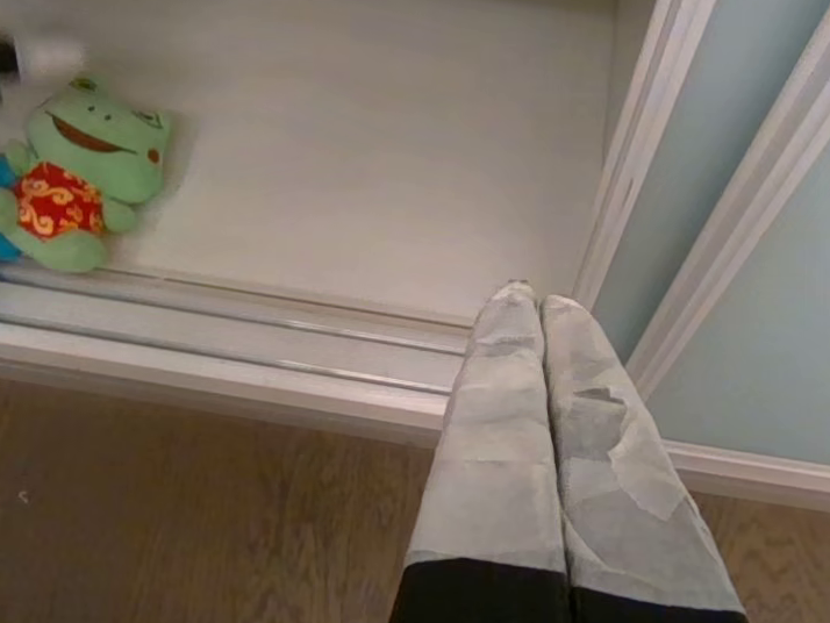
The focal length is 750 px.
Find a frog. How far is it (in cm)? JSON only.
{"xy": [86, 162], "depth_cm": 70.9}
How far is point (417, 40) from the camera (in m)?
0.891
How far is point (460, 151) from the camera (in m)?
0.833
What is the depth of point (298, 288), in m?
0.758
